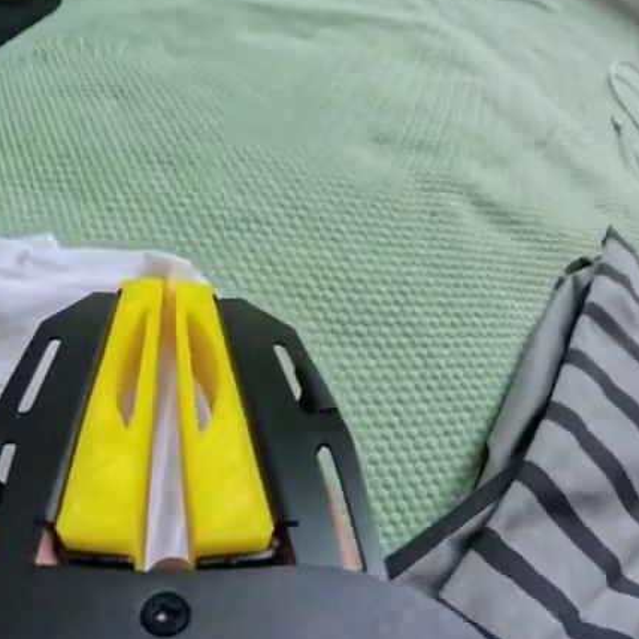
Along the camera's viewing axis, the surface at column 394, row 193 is 24.6 centimetres out.
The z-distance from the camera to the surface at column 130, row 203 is 20.1 centimetres.
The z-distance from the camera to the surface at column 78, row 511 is 5.5 centimetres.
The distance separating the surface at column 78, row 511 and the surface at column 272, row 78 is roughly 28.6 centimetres.
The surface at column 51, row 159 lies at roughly 19.8 centimetres from the camera.
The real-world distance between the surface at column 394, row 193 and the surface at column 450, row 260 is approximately 5.0 centimetres.
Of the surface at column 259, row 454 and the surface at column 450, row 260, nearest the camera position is the surface at column 259, row 454.
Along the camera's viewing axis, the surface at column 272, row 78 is 26.2 centimetres out.
